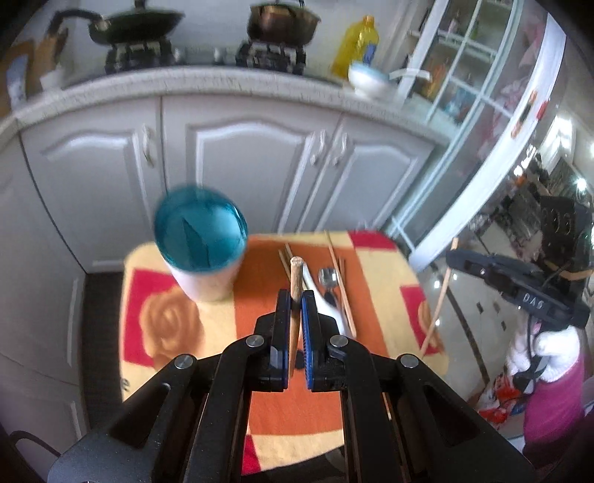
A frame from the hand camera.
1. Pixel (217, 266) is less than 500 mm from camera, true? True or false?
true
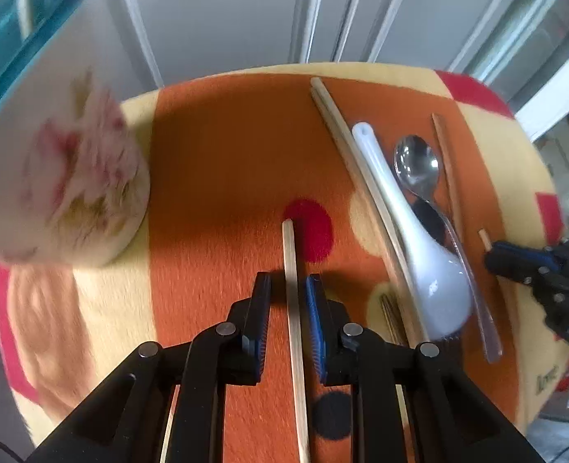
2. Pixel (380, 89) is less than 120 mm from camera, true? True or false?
false
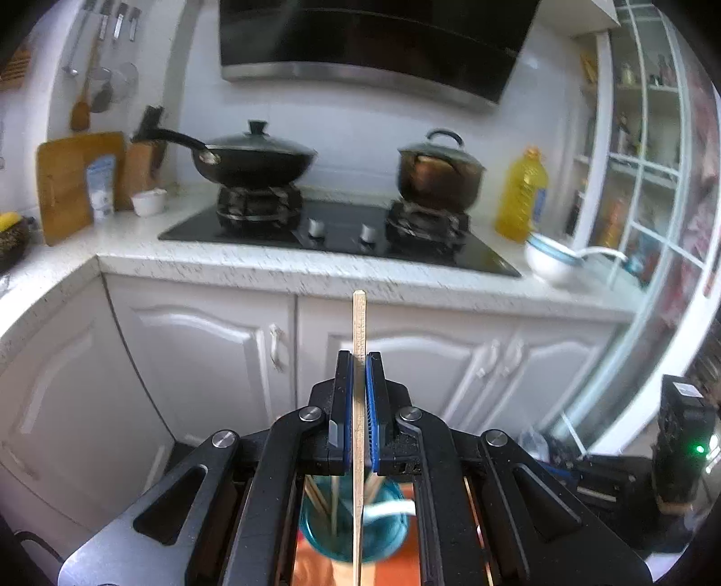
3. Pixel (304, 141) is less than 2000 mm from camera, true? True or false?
true
